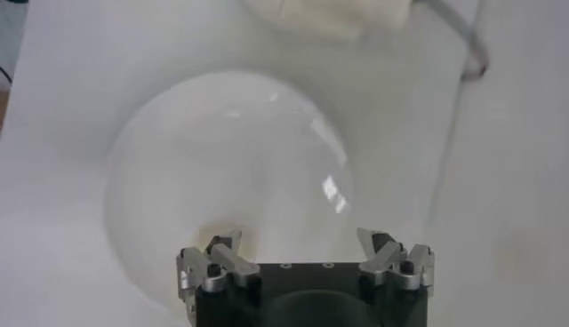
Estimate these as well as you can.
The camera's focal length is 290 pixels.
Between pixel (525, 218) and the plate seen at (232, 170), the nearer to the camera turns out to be the plate seen at (232, 170).
